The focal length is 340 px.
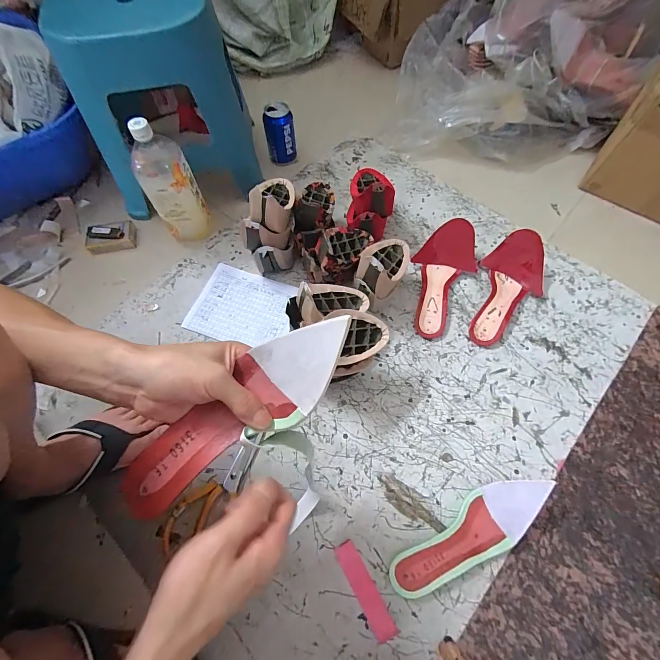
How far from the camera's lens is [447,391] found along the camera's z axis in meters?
0.570

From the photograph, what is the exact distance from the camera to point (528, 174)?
0.788 m

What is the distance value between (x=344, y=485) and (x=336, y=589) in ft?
0.419

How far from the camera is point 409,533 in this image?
0.483m

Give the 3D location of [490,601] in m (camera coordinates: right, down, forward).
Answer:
(0.212, 0.358, 0.447)

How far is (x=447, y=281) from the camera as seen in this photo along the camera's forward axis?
2.147 feet

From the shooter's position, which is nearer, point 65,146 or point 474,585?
point 474,585

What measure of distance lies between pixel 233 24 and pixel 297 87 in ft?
0.686

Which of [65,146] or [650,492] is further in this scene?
[65,146]

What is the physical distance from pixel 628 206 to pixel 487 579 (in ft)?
2.636

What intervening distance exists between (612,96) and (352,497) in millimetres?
1005

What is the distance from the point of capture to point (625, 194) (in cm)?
72.9

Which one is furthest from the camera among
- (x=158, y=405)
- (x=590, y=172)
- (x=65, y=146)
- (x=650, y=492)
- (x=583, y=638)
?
(x=590, y=172)

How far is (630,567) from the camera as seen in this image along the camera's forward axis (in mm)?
460

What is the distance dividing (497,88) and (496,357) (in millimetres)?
596

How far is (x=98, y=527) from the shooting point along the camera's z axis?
0.488 m

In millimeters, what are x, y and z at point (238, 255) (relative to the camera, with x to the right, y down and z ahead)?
(-188, -153, 696)

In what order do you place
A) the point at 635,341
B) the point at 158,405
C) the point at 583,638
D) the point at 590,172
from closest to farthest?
the point at 158,405
the point at 583,638
the point at 635,341
the point at 590,172

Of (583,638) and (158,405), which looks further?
(583,638)

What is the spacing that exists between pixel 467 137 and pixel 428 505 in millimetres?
773

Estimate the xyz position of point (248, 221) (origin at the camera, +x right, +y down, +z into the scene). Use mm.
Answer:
(-135, -180, 563)

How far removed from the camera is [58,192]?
2.411 feet

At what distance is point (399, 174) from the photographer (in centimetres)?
79.4
